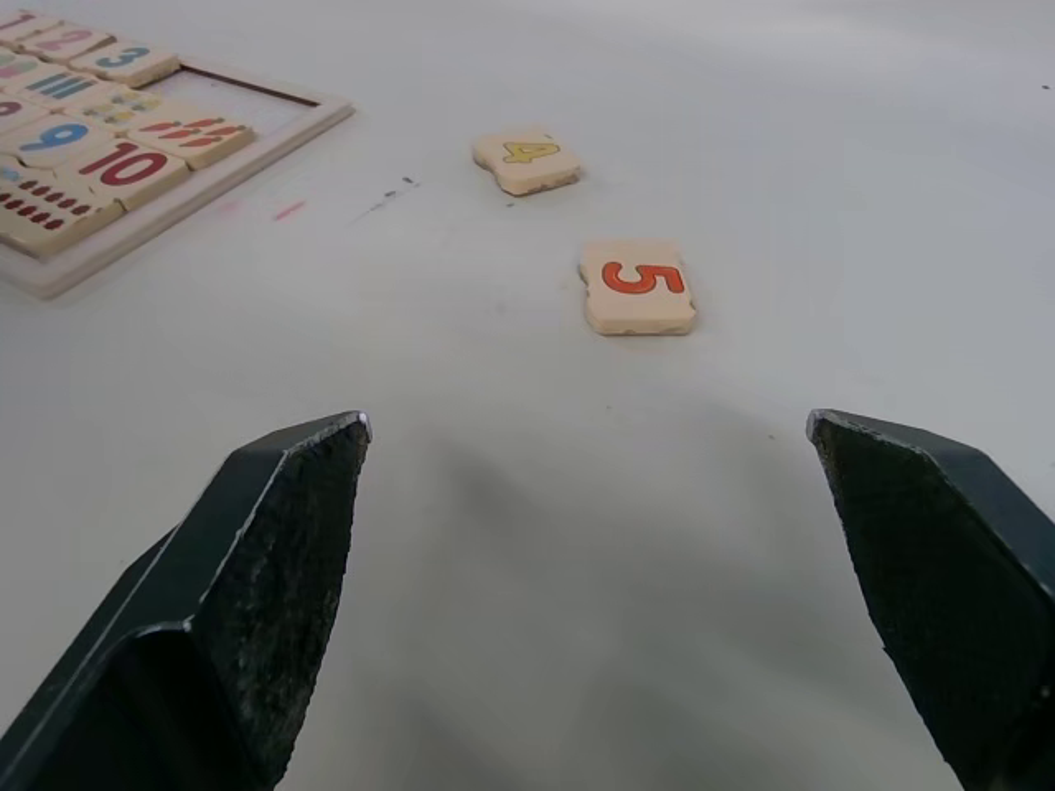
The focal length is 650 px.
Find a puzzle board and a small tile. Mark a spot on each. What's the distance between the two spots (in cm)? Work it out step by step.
Puzzle board: at (134, 132), depth ≈ 22.6 cm
Small tile: at (638, 295), depth ≈ 16.8 cm
Offset in the image plane ≈ 18.1 cm
Depth offset = 22.6 - 16.8 = 5.8 cm
Straight-line distance = √(offset in the image plane² + depth offset²) = √(18.1² + 5.8²) = 19.0 cm
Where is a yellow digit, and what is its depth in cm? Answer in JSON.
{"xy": [521, 152], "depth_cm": 22.0}
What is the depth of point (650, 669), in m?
0.107
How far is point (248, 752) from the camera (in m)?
0.062
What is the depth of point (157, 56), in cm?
26.9
